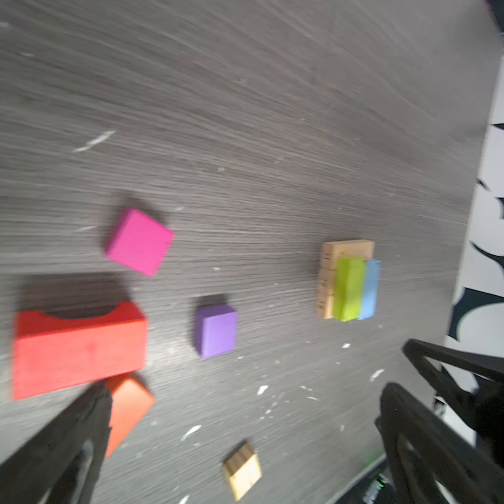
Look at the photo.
| the lime green block at pixel x=351, y=266 horizontal side vs hand | Right |
| the red block at pixel x=65, y=352 depth along approach from the jaw tips | 4 cm |
| viewer distance to the lime green block at pixel x=351, y=266 | 28 cm |
